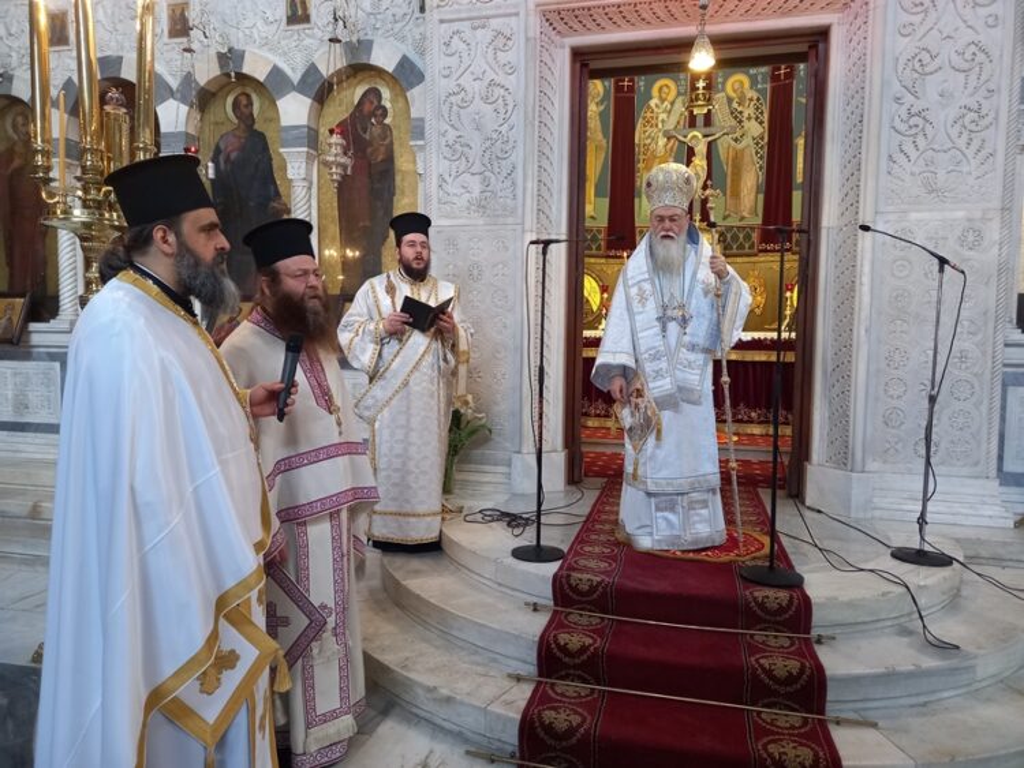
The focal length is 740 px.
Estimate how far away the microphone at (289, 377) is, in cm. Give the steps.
Edges: (295, 333), (283, 421)
Actual span across the line of sight ≈ 24.2 cm
Span in the image = √((295 − 283)² + (421 − 333)²) = 89 px
Distance = focal length × actual span / span in the image = 740 × 24.2 / 89 = 201.2 cm
